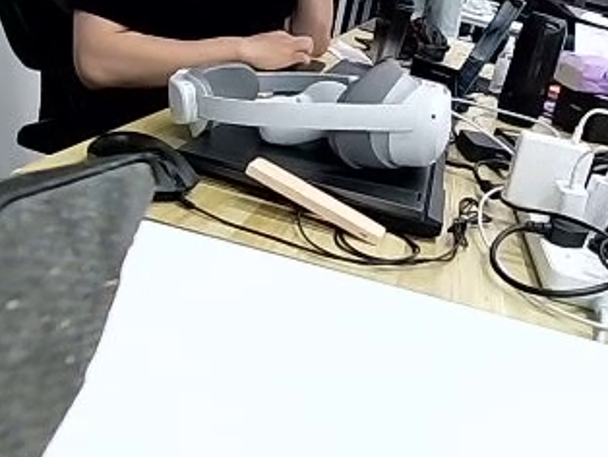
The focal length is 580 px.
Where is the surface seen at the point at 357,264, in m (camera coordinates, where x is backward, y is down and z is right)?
(-0.471, 0.028, 0.042)

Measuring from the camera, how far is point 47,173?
77mm

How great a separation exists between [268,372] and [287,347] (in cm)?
2.4

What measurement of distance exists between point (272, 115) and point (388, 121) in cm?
11.1

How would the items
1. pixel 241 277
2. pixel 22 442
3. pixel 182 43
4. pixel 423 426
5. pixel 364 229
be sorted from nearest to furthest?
pixel 22 442, pixel 423 426, pixel 241 277, pixel 364 229, pixel 182 43

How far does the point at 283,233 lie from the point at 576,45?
891 millimetres

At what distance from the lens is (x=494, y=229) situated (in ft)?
1.897

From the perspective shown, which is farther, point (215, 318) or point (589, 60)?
point (589, 60)

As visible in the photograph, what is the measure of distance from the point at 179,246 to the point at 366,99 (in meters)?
0.222

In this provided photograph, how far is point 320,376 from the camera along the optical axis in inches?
13.44

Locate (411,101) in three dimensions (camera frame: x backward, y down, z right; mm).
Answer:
(-547, -122, 102)

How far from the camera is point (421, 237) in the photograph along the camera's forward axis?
533 mm

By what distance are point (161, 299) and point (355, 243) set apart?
0.580 feet

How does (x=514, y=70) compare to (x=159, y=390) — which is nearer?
(x=159, y=390)

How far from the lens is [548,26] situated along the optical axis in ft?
3.275

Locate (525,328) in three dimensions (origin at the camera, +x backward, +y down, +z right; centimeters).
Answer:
(-41.4, 7.3, 16.0)

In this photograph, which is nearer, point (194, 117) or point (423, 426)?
point (423, 426)

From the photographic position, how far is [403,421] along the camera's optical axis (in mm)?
320

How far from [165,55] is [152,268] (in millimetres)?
567

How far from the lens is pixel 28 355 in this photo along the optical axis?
0.071 meters

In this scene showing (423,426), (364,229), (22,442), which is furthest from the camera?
(364,229)

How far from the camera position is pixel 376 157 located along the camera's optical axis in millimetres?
562

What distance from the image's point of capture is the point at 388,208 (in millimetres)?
530
